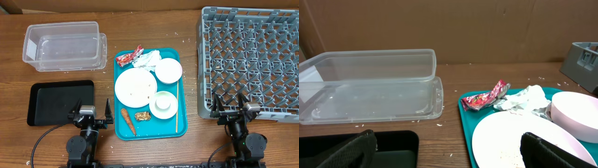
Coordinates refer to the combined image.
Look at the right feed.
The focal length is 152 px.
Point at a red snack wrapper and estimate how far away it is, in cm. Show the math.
Location: (485, 99)
Endpoints: (463, 108), (510, 85)
Span in pixels = sqrt((510 - 463)^2 + (108 - 85)^2) = 52 px
Actual span: about 13.6 cm
Distance = focal length * actual span / span in pixels = 152 * 13.6 / 52 = 39.8 cm
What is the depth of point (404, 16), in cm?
51.9
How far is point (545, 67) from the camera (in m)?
0.598
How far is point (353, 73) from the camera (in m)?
0.454
